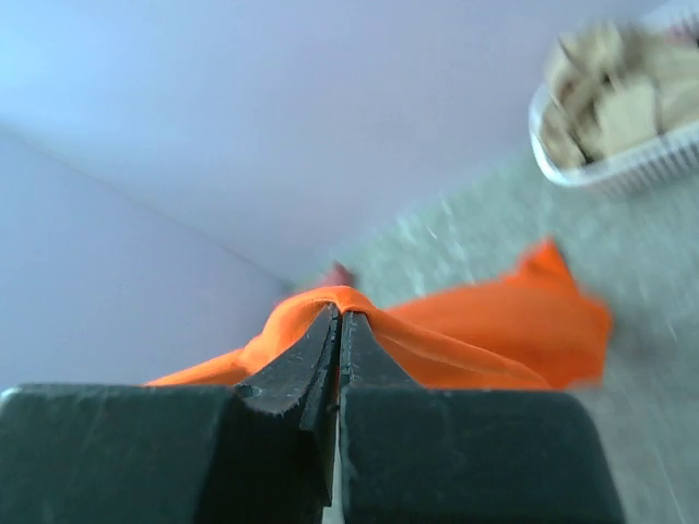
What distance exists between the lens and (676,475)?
435 mm

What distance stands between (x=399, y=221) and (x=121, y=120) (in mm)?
616

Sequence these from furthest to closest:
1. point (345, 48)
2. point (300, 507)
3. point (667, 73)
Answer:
point (345, 48) > point (667, 73) > point (300, 507)

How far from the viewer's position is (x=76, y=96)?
2.654 ft

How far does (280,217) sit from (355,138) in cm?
31.1

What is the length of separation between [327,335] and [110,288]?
976mm

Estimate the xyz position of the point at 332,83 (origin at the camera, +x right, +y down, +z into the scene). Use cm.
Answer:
(-4.5, -30.7, 74.4)

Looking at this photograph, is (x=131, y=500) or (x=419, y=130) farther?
(x=419, y=130)

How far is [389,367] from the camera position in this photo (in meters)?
0.089

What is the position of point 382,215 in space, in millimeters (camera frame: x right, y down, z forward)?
(56, -104, 1004)

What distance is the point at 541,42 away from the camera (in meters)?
0.657

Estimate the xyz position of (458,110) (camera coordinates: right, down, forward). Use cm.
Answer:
(17.8, -26.7, 76.6)

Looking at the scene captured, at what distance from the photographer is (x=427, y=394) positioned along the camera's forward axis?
0.034 meters

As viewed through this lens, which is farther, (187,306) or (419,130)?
(187,306)

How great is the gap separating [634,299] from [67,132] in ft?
3.489

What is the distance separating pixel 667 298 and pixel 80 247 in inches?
41.52

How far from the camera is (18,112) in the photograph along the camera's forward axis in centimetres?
85.0

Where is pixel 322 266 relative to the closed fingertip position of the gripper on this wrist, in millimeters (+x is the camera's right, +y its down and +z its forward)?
(-91, 0, 1013)

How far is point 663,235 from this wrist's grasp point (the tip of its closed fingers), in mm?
577

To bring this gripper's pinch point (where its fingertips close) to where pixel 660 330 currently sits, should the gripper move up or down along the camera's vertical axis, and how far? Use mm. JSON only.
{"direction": "down", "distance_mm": 66}

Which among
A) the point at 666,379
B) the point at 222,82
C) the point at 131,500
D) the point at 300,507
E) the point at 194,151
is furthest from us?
the point at 194,151

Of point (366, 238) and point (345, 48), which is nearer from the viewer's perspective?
point (345, 48)

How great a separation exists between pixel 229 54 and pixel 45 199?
532 mm

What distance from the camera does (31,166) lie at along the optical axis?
2.964 feet

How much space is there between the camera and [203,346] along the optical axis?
1.031 meters

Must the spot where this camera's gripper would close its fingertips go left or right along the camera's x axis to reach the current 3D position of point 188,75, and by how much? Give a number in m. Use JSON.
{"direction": "left", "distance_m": 0.296}

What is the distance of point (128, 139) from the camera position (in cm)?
88.1
